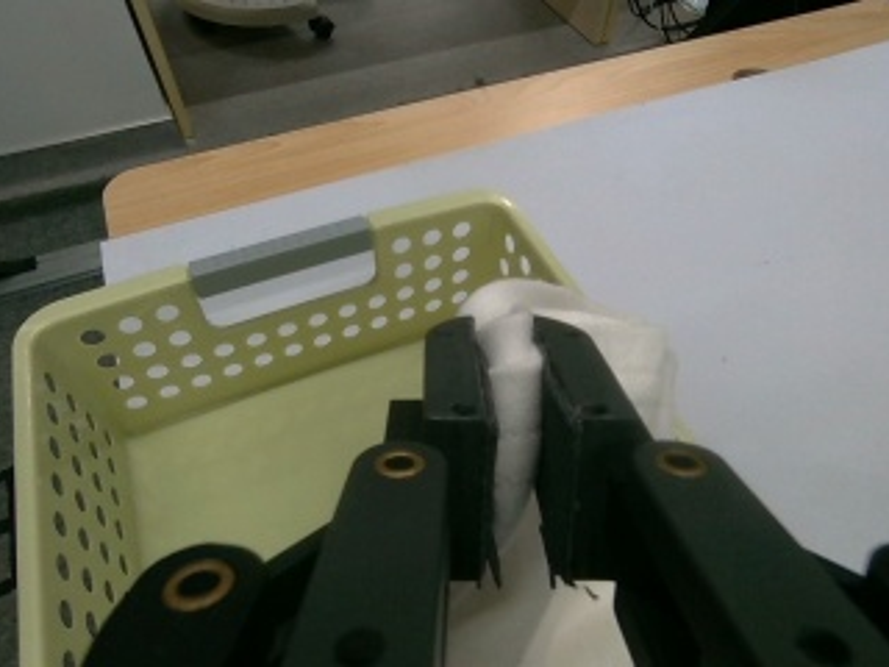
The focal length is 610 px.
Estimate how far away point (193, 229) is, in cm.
37.5
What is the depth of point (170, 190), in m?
0.428
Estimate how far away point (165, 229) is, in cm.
37.4
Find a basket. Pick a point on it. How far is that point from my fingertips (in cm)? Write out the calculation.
Where the fingertips would meet: at (490, 373), depth: about 11.4 cm
Basket: at (195, 423), depth: about 29.4 cm
Forward = object depth - fingertip depth = 29.4 - 11.4 = 18.0 cm
Right of the fingertips: about -12.9 cm
Down from the fingertips: about 3.6 cm
Distance = sqrt(forward^2 + right^2 + down^2) = sqrt(18.0^2 + (-12.9)^2 + 3.6^2) = 22.4 cm
